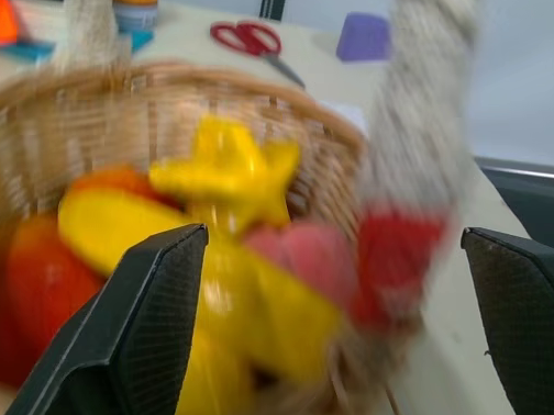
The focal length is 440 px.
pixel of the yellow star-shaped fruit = (230, 168)
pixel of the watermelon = not found
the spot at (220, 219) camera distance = 20.5 centimetres
